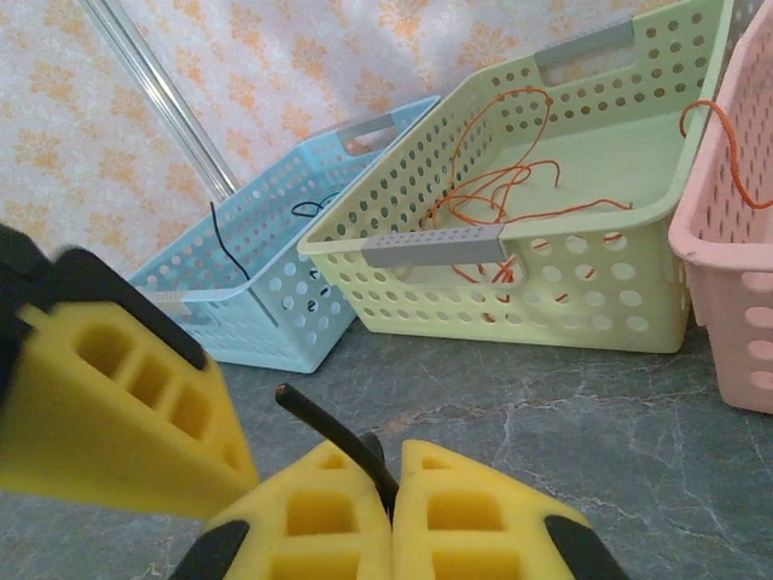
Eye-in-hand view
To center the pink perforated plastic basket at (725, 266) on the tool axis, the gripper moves 9 centimeters to the right and 2 centimeters up.
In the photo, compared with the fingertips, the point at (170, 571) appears lower.
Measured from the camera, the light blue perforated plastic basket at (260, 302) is 28 centimeters away.
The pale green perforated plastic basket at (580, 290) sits 14 centimeters from the gripper's fingertips.
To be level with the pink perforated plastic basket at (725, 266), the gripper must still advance 5 centimeters.
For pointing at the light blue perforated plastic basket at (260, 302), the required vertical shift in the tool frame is down.
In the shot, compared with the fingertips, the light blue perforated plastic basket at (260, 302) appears higher.
